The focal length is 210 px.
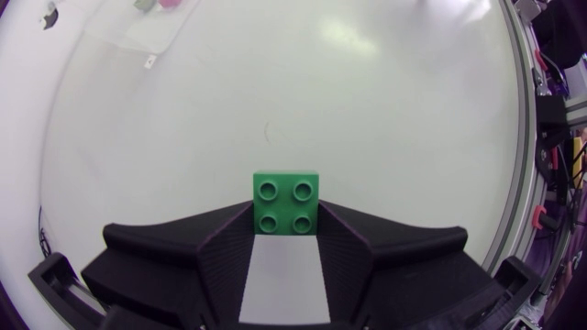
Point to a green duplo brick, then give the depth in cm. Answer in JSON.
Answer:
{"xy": [286, 202], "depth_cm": 10.0}

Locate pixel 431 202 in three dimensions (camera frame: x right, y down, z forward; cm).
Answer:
(14.3, 5.2, 16.2)

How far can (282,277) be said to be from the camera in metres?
0.172

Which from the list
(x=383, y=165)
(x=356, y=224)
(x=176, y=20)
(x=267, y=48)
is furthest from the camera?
(x=176, y=20)

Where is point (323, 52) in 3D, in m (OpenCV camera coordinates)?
(0.038, -0.095, 0.187)

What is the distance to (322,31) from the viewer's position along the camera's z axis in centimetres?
18.9

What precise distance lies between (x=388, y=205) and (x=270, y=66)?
173 mm

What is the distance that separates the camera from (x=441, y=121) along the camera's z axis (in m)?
0.168

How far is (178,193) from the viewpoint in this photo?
19.0 cm

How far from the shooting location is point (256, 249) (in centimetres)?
17.7

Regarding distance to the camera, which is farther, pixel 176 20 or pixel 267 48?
pixel 176 20

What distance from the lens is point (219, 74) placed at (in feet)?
0.645

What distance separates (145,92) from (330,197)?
24.2 cm

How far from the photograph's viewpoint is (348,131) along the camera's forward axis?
17.8cm

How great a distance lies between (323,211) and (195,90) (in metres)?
0.179

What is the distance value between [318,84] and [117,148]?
256 millimetres

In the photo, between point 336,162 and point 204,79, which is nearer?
point 336,162

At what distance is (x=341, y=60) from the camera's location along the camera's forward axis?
184 millimetres
